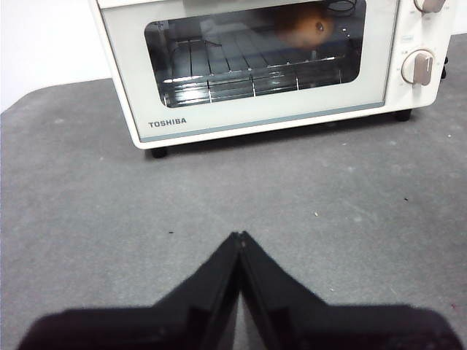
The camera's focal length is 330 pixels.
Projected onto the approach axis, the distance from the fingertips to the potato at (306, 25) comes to 10.5 inches.
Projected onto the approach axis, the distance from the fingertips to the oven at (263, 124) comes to 10.7 inches.
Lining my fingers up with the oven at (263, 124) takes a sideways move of 1.1 inches right.
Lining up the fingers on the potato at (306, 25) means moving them 2.7 inches right and 3.8 inches up.
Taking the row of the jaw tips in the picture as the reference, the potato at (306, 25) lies above it.
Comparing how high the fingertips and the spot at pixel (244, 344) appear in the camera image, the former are higher.
